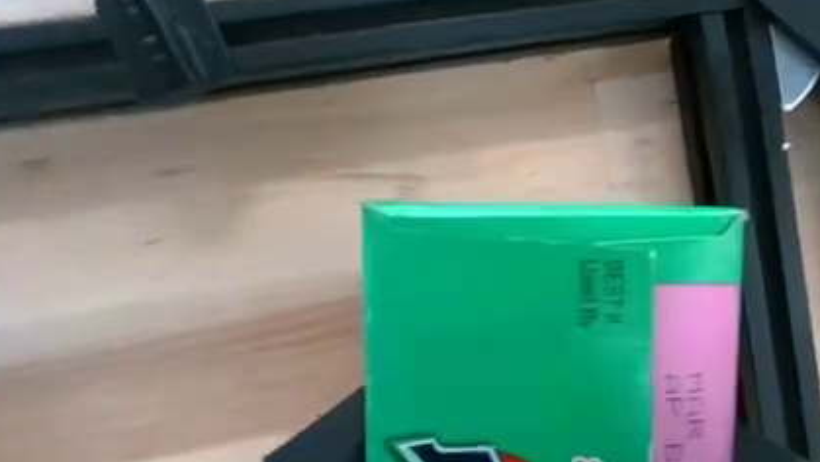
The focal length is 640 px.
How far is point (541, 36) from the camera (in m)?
0.174
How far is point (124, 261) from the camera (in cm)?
17.6
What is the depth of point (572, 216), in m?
0.067
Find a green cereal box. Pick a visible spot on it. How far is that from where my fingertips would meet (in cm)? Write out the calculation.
Where the fingertips would meet: at (516, 409), depth ≈ 10.9 cm
Green cereal box: at (548, 459), depth ≈ 6.9 cm
Forward = object depth - fingertip depth = 6.9 - 10.9 = -4.0 cm
Right of the fingertips ≈ 0.0 cm
Down from the fingertips ≈ -0.1 cm
Straight-line distance = √(forward² + right² + down²) = √((-4.0)² + 0.0² + (-0.1)²) = 4.0 cm
